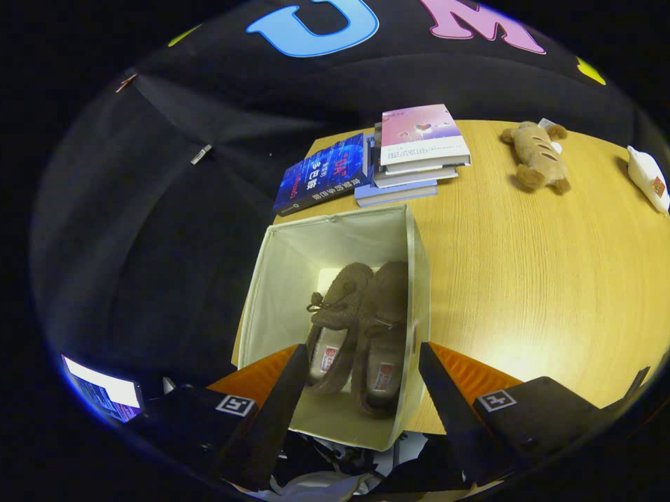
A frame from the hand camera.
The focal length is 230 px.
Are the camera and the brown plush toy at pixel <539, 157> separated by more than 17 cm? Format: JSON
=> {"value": true}
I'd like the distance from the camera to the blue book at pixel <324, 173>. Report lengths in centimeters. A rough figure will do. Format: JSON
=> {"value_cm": 49}
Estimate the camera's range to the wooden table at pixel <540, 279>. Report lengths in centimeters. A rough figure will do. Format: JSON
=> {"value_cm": 24}
